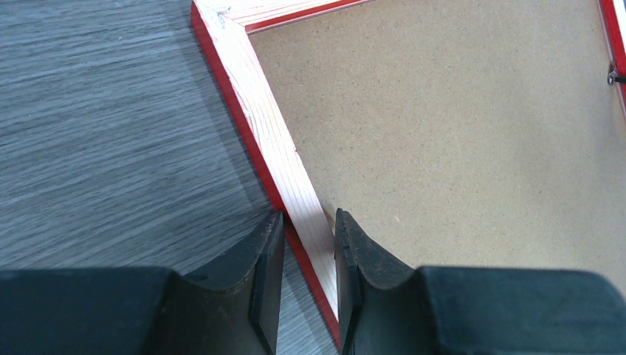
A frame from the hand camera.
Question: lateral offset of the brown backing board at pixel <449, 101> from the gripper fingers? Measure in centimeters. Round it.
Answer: Right by 9 centimeters.

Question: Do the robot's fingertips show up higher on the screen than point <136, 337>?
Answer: Yes.

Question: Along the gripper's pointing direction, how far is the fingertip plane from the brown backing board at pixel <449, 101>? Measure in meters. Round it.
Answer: 0.08 meters.

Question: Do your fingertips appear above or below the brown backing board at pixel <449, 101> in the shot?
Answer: Below.

